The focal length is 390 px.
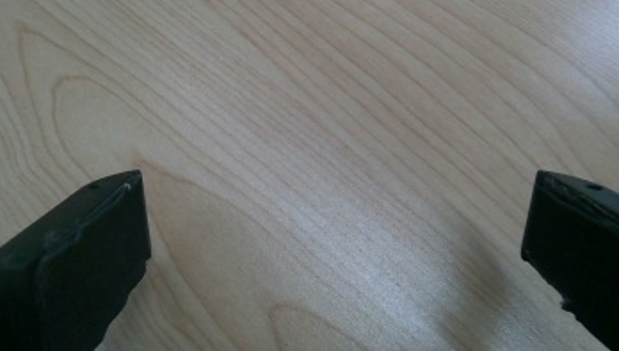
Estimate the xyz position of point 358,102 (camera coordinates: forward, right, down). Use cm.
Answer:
(12.7, 1.6, -2.4)

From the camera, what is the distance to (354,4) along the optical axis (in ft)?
0.475

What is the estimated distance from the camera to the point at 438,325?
101 mm

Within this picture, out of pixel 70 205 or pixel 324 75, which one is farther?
pixel 324 75

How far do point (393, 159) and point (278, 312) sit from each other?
0.056 meters

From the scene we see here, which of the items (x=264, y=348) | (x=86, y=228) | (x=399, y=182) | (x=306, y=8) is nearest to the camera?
(x=86, y=228)

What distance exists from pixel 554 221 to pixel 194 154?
3.65 inches

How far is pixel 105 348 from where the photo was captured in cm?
9.3

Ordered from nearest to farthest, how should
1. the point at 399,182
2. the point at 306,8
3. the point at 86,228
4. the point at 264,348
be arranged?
1. the point at 86,228
2. the point at 264,348
3. the point at 399,182
4. the point at 306,8

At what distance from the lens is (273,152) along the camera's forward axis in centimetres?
11.7

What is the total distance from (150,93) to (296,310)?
8.1 cm

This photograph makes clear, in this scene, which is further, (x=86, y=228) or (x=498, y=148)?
(x=498, y=148)

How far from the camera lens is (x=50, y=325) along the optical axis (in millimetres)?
55

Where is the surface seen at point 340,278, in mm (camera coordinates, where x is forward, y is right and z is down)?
(104, 8, 27)

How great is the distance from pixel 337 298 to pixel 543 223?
0.051 m

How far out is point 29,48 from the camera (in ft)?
0.419

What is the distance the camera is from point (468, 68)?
0.135 m

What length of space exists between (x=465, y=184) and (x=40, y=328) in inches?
4.22

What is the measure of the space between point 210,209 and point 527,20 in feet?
0.447

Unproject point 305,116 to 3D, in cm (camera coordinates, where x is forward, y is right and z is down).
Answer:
(12.3, -0.1, -1.9)

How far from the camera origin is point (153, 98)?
0.123 m

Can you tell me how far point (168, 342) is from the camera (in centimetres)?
9.5

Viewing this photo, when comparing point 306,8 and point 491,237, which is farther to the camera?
point 306,8
